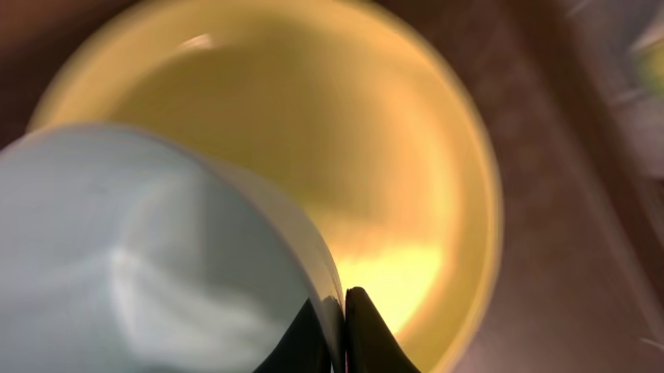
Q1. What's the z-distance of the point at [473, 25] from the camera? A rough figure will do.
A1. 16 cm

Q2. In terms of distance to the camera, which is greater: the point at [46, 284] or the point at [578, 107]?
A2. the point at [578, 107]

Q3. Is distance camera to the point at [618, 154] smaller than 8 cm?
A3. nope

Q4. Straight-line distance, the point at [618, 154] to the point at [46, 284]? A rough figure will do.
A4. 24 cm

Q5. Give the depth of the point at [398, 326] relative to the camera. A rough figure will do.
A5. 15 cm

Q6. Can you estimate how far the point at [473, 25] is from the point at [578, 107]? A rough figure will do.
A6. 6 cm

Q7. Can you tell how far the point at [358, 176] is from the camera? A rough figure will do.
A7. 15 cm

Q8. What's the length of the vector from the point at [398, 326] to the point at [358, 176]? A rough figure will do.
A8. 7 cm

